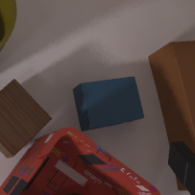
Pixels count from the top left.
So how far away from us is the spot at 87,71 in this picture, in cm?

~32.5 cm

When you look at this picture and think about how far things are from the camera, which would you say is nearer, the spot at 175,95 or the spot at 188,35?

the spot at 175,95

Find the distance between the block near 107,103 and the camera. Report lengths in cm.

~29.8 cm

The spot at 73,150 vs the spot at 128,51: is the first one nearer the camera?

yes

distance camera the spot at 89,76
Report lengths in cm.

~32.5 cm

